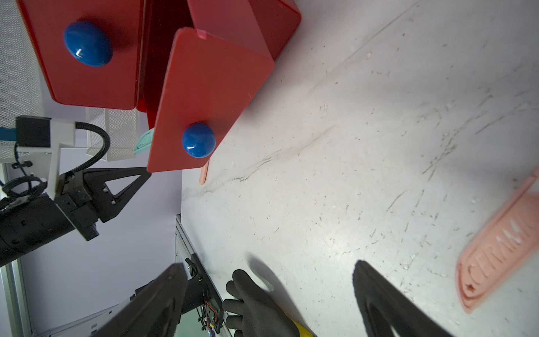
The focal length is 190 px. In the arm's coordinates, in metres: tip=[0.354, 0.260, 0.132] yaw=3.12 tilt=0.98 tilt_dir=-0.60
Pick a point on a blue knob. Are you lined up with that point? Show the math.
Blue knob: pixel (87, 42)
Where the gripper would land if it went straight down: (370, 227)
Gap right in the image ≈ -0.129 m
Gap up in the image ≈ 0.138 m
Image right, in the arm's axes = (cos(yaw), sin(yaw)) = (cos(3.12), sin(3.12)) = (-1.000, 0.022)
Image up, in the arm's axes = (-sin(yaw), cos(yaw)) = (-0.022, -1.000)
Move = gap right × image right + gap up × image up = -0.129 × (-1.000, 0.022) + 0.138 × (-0.022, -1.000) = (0.126, -0.141) m
Goal = tip + move = (0.354, 0.260) + (0.126, -0.141) = (0.480, 0.119) m
Length of the move = √(0.126² + (-0.141)²) = 0.189 m
Lined up (within 0.02 m)? 0.189 ≥ 0.02, so no
